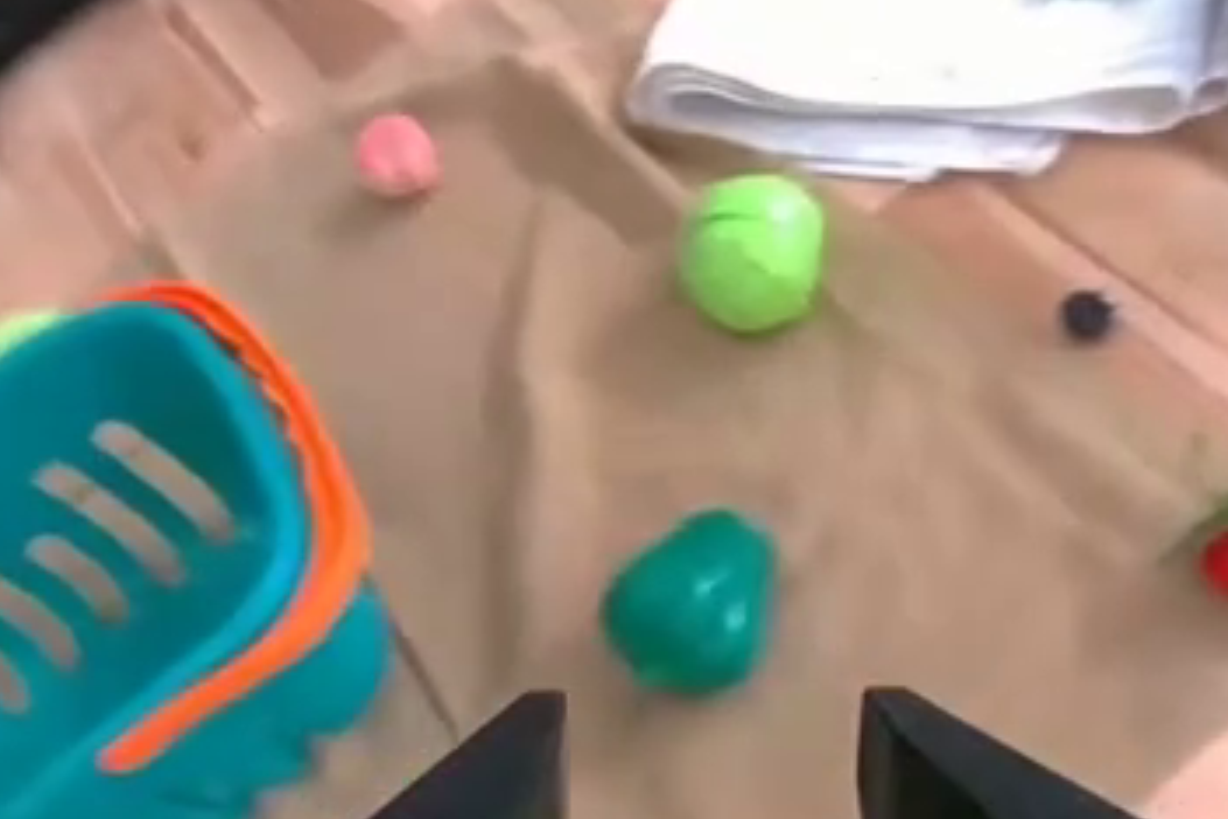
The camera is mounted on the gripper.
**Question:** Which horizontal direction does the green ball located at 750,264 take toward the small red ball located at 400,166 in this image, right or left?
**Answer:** left

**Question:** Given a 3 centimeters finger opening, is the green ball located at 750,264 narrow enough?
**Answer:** nope

